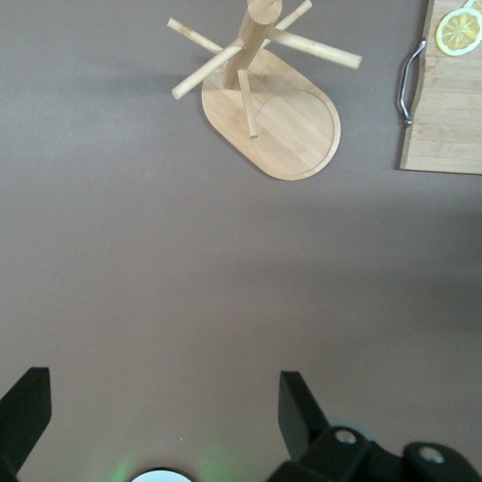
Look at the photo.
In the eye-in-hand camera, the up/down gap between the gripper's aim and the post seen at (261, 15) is 21.6 cm up.
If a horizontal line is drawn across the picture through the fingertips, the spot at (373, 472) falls below it.
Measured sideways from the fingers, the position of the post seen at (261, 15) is 6.1 cm to the right.
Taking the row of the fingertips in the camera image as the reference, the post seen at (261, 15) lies above it.
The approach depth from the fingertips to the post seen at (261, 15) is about 13.1 cm.
